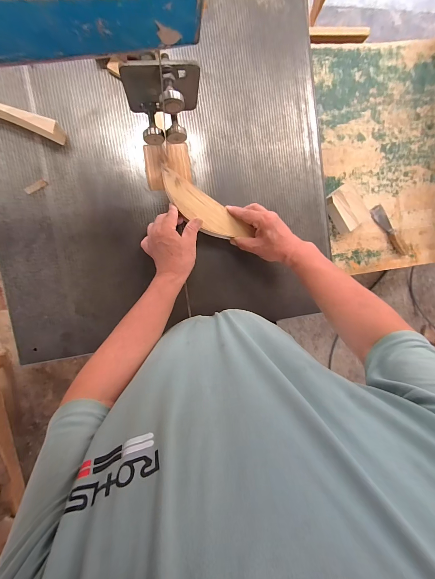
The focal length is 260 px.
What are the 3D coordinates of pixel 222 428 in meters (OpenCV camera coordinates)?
(0.004, 0.121, 0.221)

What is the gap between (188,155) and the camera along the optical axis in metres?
0.506

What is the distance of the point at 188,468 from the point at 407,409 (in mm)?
193

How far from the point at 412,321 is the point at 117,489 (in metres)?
2.139

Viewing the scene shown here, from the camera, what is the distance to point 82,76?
0.469 metres

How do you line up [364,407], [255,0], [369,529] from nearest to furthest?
[369,529] → [364,407] → [255,0]

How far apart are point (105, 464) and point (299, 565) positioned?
0.154m

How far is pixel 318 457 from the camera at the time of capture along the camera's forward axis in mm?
185

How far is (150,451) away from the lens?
20.8cm

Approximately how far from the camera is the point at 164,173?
1.510 feet

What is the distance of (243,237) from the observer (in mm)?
484

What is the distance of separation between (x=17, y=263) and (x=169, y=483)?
475mm

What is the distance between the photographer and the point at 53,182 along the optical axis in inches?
18.36

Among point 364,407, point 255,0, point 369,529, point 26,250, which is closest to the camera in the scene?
point 369,529

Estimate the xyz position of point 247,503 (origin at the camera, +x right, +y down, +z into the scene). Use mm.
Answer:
(20, 142, 169)

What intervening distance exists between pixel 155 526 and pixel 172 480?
26 mm

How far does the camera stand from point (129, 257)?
0.499 metres

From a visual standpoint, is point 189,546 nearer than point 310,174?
Yes

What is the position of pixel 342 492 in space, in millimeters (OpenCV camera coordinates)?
(81, 132, 165)

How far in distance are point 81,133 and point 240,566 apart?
0.613 meters

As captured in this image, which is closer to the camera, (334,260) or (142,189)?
(142,189)

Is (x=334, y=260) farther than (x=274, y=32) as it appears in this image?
Yes

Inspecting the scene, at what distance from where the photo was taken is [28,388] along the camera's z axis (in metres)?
1.257
